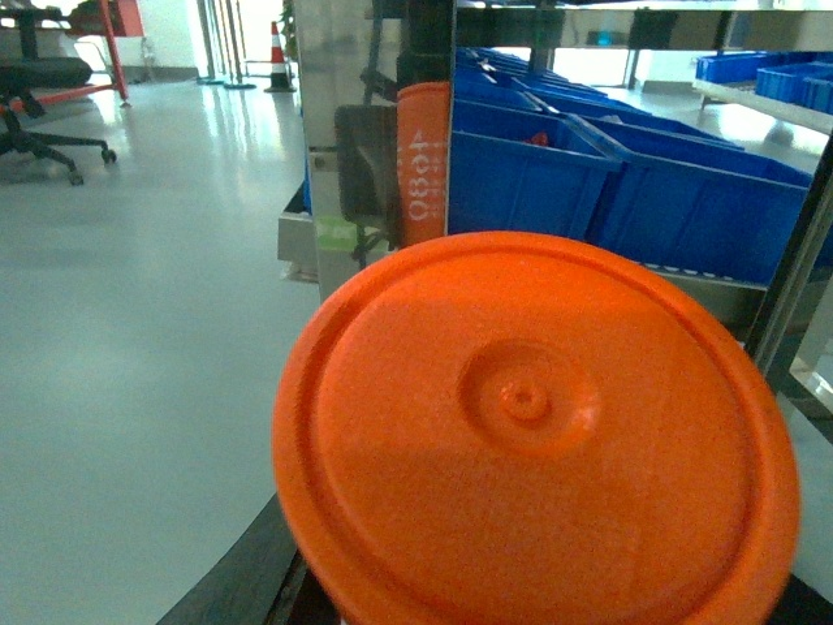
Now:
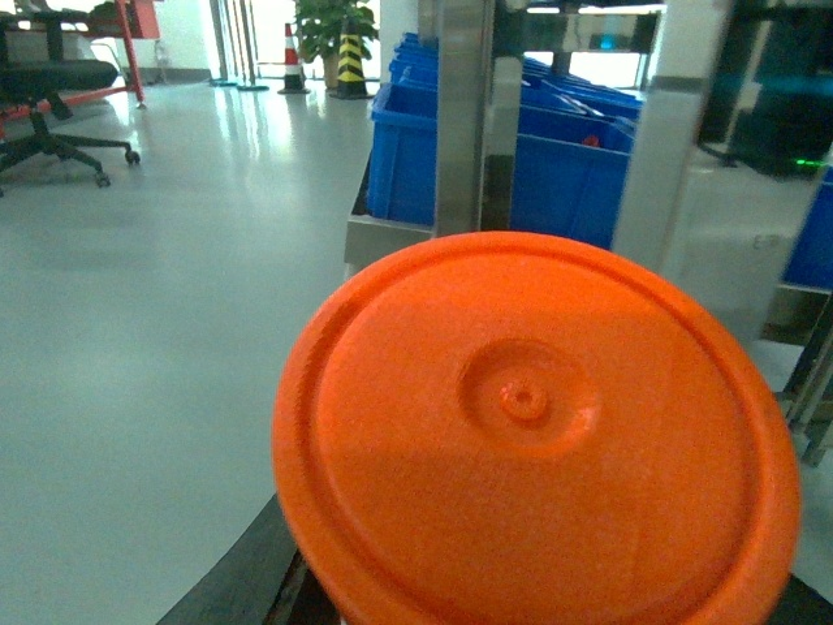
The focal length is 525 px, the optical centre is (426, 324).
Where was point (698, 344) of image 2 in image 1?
on the gripper
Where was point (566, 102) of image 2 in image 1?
[526, 99]
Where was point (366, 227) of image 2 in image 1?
[302, 224]
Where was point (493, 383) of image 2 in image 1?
moved
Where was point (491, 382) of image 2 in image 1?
moved
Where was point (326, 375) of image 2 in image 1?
moved
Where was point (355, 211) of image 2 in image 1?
[291, 209]
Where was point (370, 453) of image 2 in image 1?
moved
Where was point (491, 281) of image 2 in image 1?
moved
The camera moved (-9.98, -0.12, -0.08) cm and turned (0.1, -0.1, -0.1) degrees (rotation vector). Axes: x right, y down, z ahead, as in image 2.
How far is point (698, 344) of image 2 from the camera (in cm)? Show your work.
Same point in image 1: it moves with the camera, so can't triangulate
Estimated depth ≈ 6.6 cm
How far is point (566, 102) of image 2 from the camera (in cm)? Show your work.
Same point in image 1: (526, 99)
Lens distortion: small
With the camera's turn undone = (526, 99) rotated by (-0.1, 0.1, 0.1) degrees = (527, 100)
Shift in x = 527 - 566 = -39 px
Pixels from centre = 527 - 426 = 101 px
Depth = (focal length × move right - pixels from centre × move ahead) / shift = (525 × (-9.98) - 101 × (-0.08)) / (-39) = (-5239.5 - (-8.08)) / (-39) = -5231.42 / (-39) = 134.1 cm
